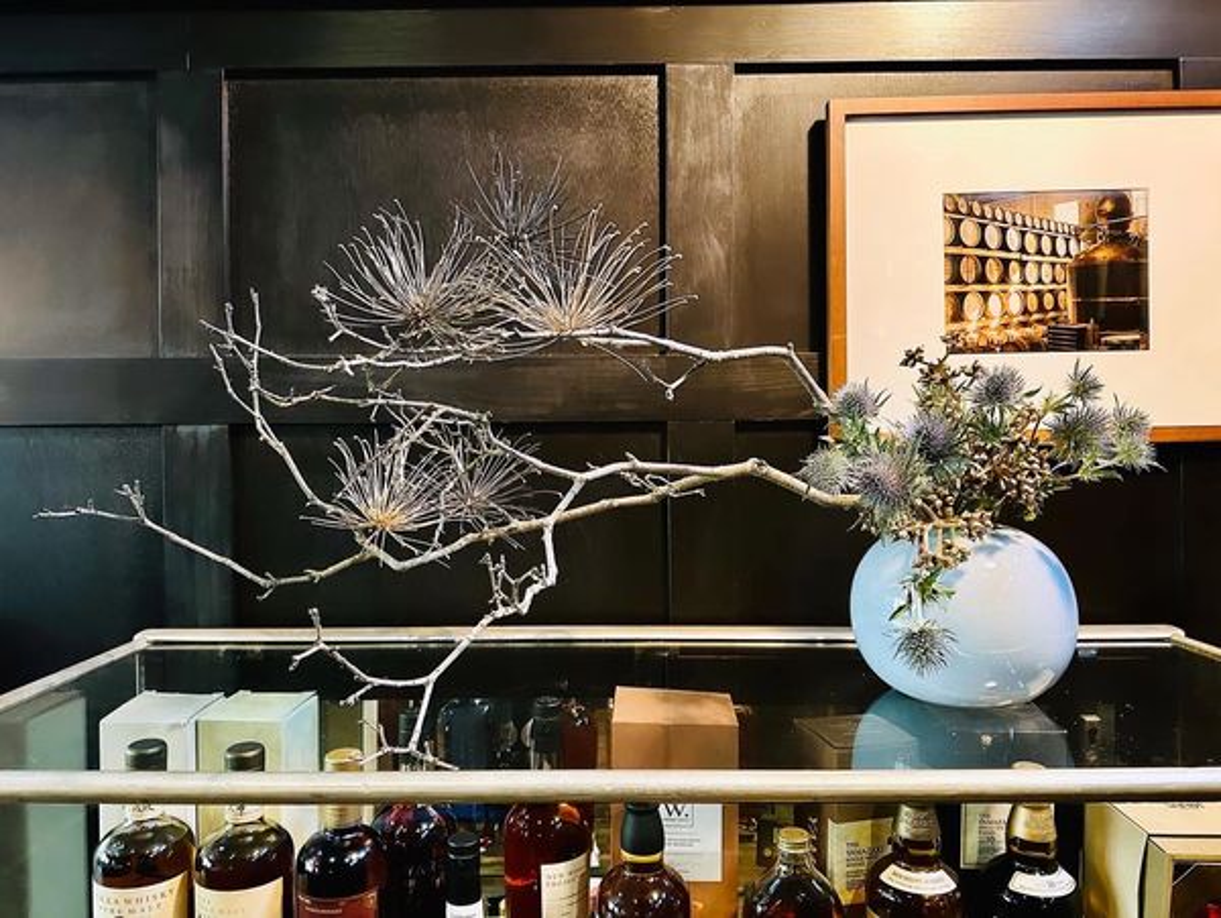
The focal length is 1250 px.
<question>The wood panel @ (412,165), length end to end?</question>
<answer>roughly 19.0 inches</answer>
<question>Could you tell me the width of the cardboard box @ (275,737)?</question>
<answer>roughly 4.3 inches</answer>
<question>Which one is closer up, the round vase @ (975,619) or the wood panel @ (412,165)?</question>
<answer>the round vase</answer>
